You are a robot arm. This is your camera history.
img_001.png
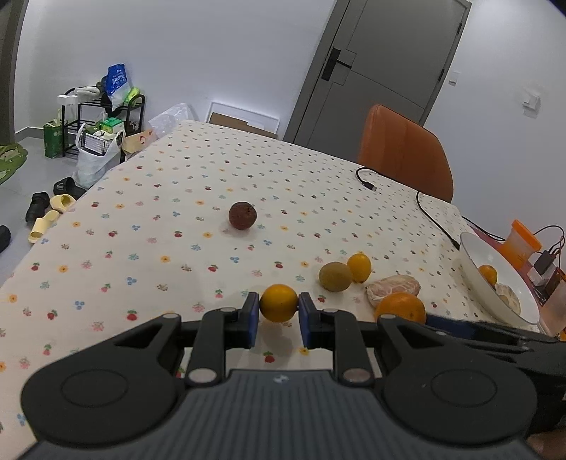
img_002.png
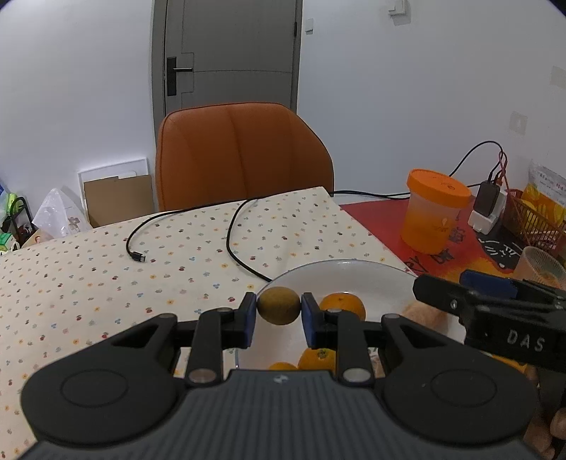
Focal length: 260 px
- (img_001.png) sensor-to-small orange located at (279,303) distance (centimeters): 14.2
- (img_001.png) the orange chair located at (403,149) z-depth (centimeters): 72.4
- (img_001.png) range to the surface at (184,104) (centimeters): 138.9
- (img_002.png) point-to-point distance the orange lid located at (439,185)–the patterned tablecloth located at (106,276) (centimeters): 45.6
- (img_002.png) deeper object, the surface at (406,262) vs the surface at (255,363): surface at (406,262)
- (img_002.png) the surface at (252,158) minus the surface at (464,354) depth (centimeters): 57.0
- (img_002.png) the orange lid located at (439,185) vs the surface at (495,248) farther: surface at (495,248)
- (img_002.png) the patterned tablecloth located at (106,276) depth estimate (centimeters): 27.7
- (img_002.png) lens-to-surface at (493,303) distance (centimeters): 9.1
